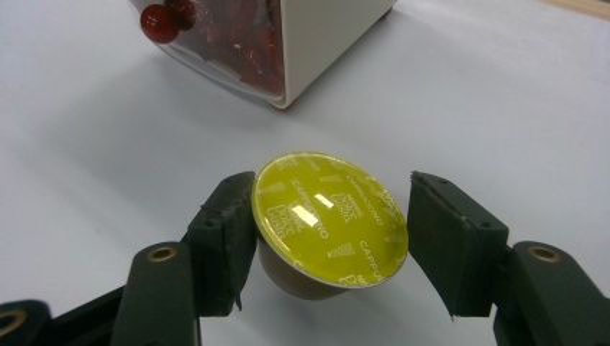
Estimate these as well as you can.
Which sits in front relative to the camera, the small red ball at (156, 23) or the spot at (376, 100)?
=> the small red ball at (156, 23)
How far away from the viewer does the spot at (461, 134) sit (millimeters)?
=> ~185 mm
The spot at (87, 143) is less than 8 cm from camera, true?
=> no
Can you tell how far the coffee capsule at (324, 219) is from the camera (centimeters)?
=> ~9.3 cm
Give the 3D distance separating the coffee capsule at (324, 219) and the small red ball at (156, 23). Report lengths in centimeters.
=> ~12.3 cm
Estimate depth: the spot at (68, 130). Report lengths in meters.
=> ~0.185 m
